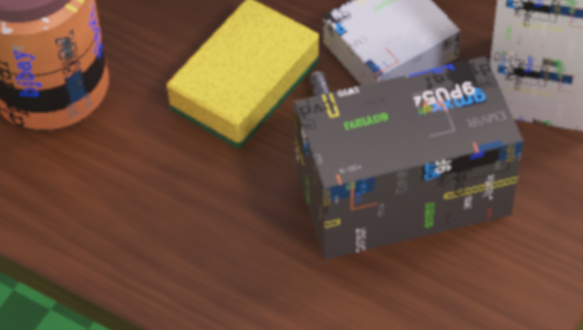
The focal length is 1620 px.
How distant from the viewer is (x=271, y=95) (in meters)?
1.02

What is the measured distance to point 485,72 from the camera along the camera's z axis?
0.96 meters

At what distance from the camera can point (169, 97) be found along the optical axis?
1033mm

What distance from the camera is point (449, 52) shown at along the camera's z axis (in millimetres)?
1052
